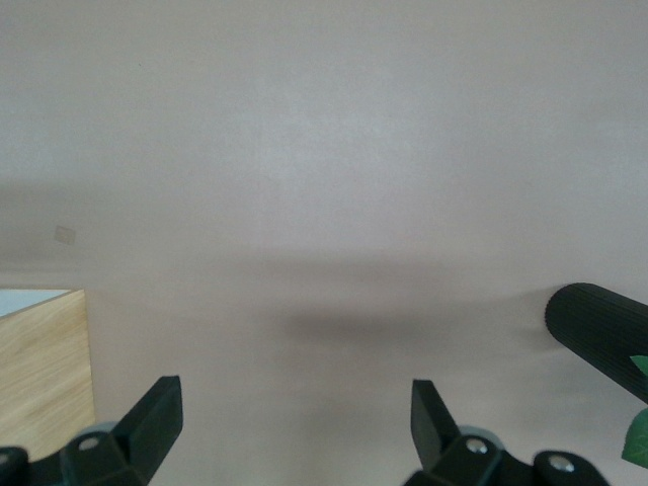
(1) How far apart are point (320, 132) and point (589, 25) in real space, point to point?
Solution: 15 inches
(2) What's the depth to point (127, 154)?
Solution: 21 inches
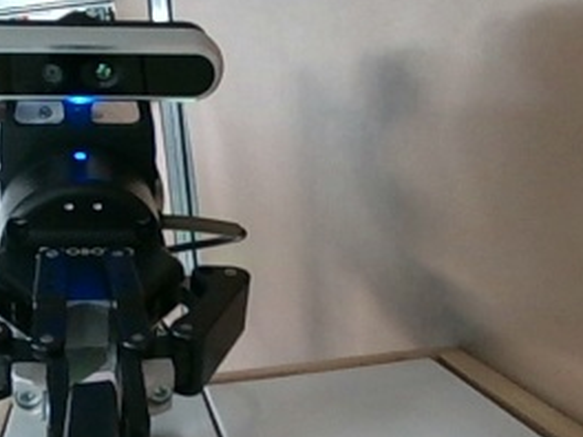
(3) How far apart are point (107, 113) and point (259, 356) in real space, point to point?
Solution: 23 inches
(4) What's the depth to point (283, 433)?
Solution: 11 inches
